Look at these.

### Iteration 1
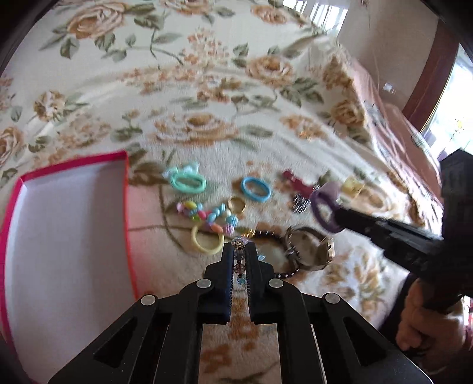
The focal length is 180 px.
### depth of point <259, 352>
approx. 11.9 cm

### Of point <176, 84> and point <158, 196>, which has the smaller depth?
point <158, 196>

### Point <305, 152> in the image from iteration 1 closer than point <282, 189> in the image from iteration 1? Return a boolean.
false


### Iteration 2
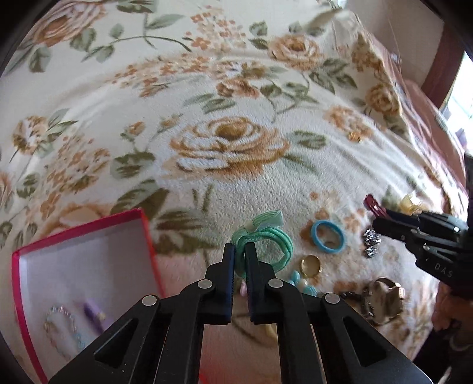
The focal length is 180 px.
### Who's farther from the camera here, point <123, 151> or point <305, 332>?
point <123, 151>

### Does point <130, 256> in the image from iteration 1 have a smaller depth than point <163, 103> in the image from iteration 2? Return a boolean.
true


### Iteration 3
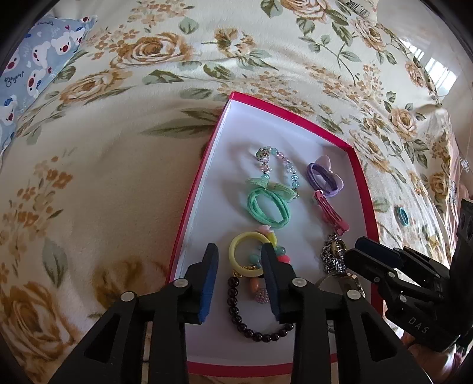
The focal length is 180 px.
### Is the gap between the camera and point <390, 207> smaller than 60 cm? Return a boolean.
true

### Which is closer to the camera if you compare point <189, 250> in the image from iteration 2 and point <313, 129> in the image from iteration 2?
point <189, 250> in the image from iteration 2

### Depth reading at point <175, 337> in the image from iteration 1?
approx. 4.7 cm

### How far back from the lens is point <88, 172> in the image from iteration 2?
approx. 17.7 cm

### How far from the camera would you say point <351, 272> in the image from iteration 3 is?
approx. 16.5 cm

